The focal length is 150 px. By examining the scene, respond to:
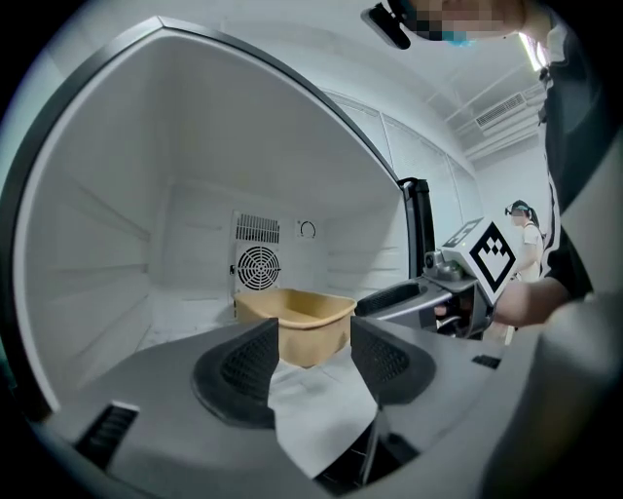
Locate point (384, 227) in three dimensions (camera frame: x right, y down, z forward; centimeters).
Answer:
(13.9, -4.2, 27.2)

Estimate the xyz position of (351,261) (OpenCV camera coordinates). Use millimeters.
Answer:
(84, 29, 323)

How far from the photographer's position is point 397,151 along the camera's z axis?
98.5cm

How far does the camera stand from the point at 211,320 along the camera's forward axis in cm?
20.0

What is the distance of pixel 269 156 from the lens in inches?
6.08

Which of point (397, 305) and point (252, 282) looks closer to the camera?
point (397, 305)

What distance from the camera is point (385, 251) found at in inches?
10.62

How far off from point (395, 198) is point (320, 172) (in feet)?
0.54

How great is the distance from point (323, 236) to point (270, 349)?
326 millimetres

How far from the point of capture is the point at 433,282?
0.14 m

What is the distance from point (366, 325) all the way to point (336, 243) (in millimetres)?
285

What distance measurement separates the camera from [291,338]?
0.12 meters

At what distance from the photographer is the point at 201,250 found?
0.20 metres

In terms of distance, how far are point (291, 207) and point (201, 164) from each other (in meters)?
0.20

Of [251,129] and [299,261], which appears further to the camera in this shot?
[299,261]

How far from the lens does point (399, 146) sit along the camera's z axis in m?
1.00

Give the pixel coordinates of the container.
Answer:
(294, 323)
